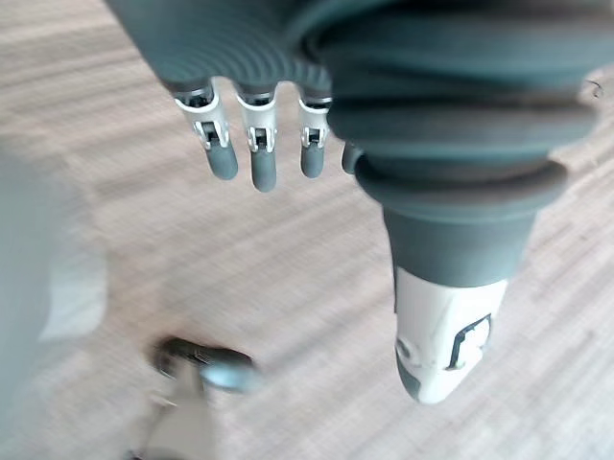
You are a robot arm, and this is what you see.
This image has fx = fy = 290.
please estimate depth for the point at (593,188) Approx. 1051 mm.
Is distance camera to the point at (210,312) smaller than 300 mm? No.
For this image, determine the depth of the point at (405,103). Approx. 93 mm.
checking depth order, the point at (554,259) or the point at (87,145) nearer the camera? The point at (87,145).
Would the point at (176,205) be more than 250 mm from the camera in this shot? Yes.
What's the distance to the point at (222,309) from the camera position? Approx. 583 mm.
Can you measure the point at (210,312) to the point at (405,103)? Approx. 568 mm.
Q: distance between the point at (222,309) and the point at (554,259)? Approx. 1037 mm.
